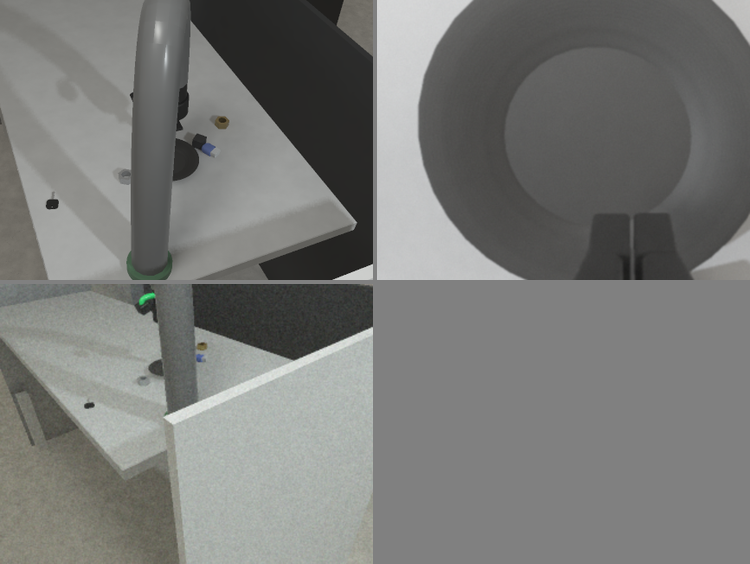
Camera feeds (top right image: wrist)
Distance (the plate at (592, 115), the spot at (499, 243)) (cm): 7.3
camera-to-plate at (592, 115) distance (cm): 18.8
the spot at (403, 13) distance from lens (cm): 18.9
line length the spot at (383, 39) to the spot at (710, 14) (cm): 13.1
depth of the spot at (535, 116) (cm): 19.1
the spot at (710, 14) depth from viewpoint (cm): 15.9
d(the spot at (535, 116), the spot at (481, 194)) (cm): 4.2
